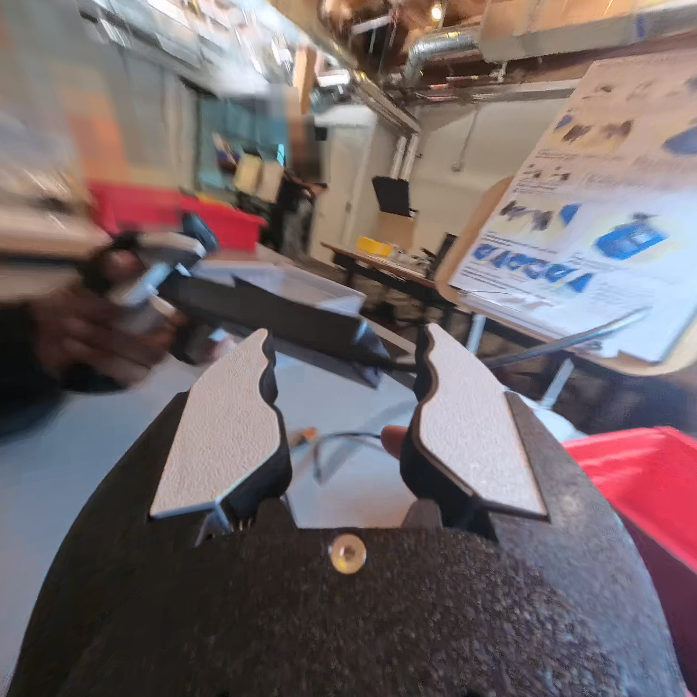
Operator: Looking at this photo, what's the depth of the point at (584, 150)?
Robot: Around 44.5 centimetres
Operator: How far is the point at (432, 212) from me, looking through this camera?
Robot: Around 484.9 centimetres
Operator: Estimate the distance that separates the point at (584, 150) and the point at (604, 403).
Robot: Around 115.8 centimetres
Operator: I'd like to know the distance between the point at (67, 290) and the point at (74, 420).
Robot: Around 12.9 centimetres
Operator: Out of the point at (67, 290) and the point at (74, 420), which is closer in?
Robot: The point at (67, 290)
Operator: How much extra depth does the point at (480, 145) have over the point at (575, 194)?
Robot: Around 384.8 centimetres
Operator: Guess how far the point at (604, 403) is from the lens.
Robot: Around 120.7 centimetres
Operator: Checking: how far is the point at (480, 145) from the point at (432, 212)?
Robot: Around 107.1 centimetres
